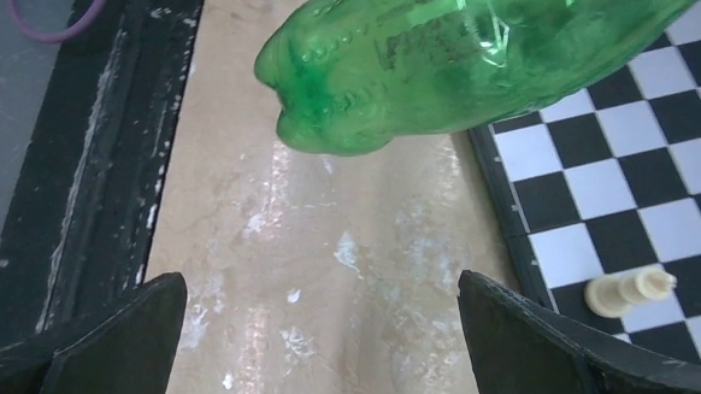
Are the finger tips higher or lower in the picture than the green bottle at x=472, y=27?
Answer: Lower.
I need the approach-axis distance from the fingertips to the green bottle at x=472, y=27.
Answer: 3.3 cm.
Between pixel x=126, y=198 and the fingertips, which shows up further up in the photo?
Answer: Pixel x=126, y=198.
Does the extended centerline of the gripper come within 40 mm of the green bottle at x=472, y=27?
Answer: No.
